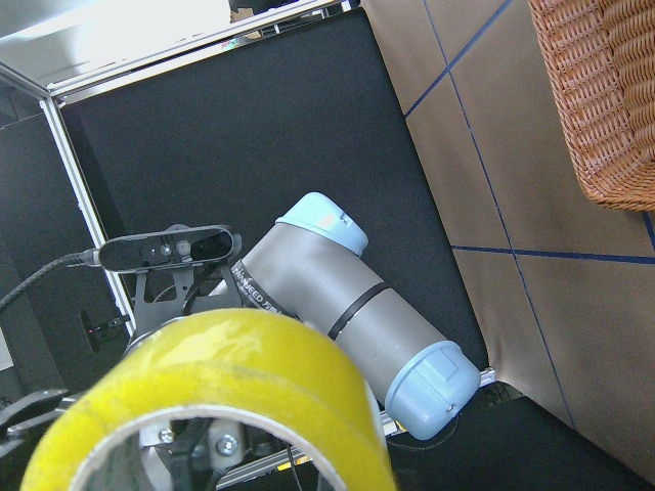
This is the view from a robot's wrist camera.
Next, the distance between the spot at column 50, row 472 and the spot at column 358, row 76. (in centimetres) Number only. 136.8
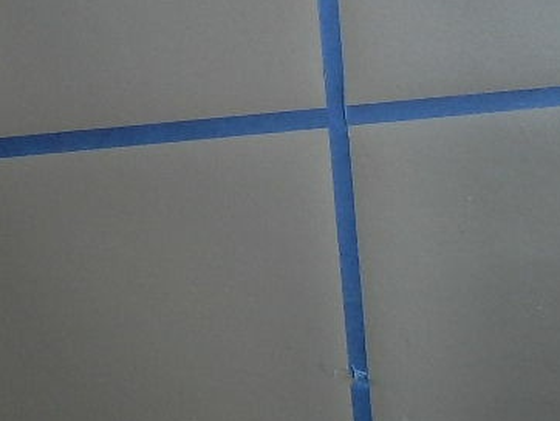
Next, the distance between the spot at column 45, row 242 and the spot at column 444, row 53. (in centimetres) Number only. 22.1
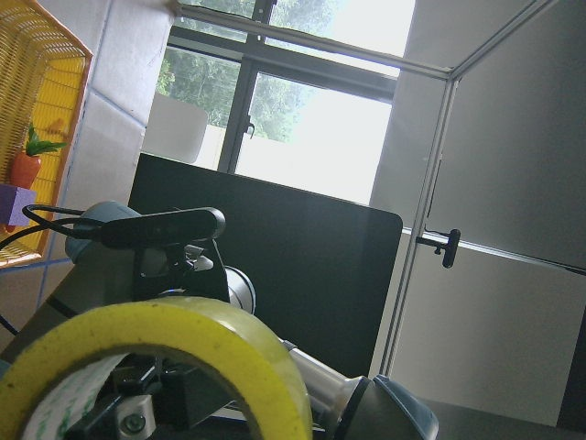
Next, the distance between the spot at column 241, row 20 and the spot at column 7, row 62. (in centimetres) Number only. 78.1
